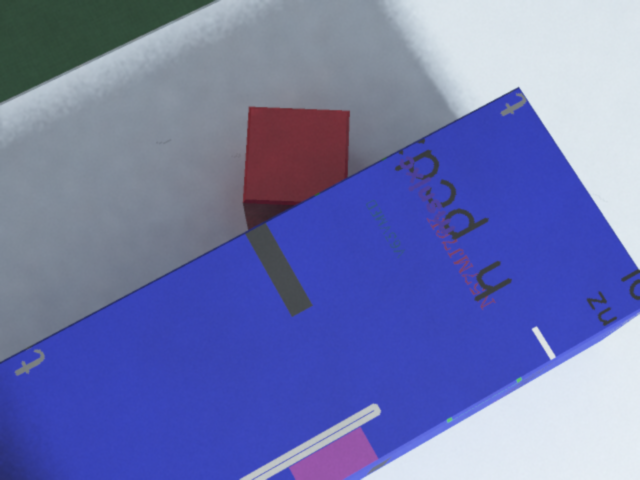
(1) Guess how far the block at (291, 157) is from the lens.
Options: 192 millimeters | 361 millimeters
Solution: 361 millimeters
(2) Compute the depth of point (261, 32) in camera coordinates.
Options: 247 millimeters | 682 millimeters | 411 millimeters | 149 millimeters
Solution: 411 millimeters
(3) How far does the camera sit from point (355, 373)?
Options: 309 millimeters | 204 millimeters
Solution: 309 millimeters
(4) How far off is point (266, 450) from whoever took this picture?
Options: 185 millimeters | 113 millimeters | 302 millimeters | 496 millimeters
Solution: 302 millimeters
